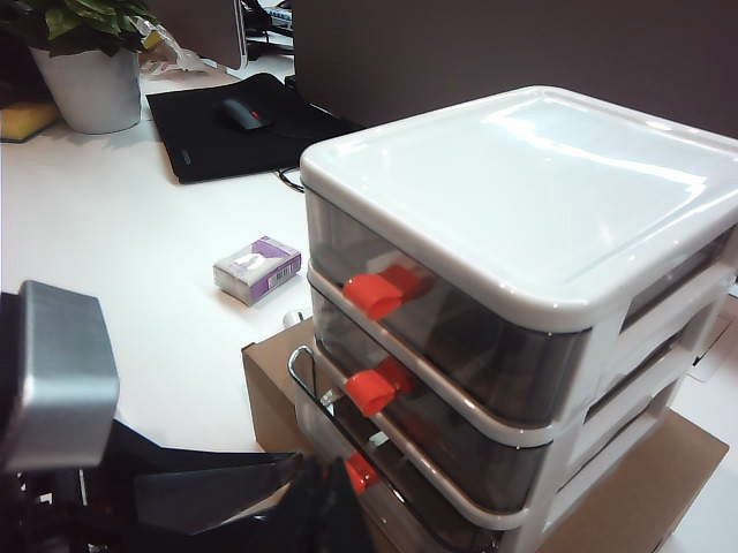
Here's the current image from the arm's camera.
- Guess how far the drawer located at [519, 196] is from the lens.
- 0.189 m
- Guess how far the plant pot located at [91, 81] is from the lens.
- 0.800 m
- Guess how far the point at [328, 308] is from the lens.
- 0.238 m
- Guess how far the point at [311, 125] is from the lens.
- 0.863 m
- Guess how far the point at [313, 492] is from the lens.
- 0.090 m
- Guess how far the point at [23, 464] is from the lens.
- 0.128 m
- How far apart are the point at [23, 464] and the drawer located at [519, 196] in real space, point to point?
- 0.168 m
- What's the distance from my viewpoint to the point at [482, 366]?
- 0.169 m
